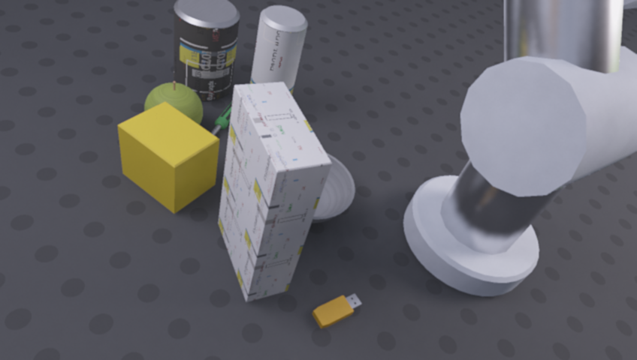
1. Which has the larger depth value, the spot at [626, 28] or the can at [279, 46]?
the spot at [626, 28]
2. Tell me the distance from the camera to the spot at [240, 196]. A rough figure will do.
37 cm.
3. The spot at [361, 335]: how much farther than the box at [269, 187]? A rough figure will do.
Just about 11 cm.
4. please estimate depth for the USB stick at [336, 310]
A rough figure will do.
About 41 cm.
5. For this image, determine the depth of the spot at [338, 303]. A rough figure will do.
Roughly 42 cm from the viewpoint.
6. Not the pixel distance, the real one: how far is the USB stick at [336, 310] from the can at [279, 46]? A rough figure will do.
~29 cm
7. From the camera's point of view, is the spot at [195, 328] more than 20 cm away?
yes
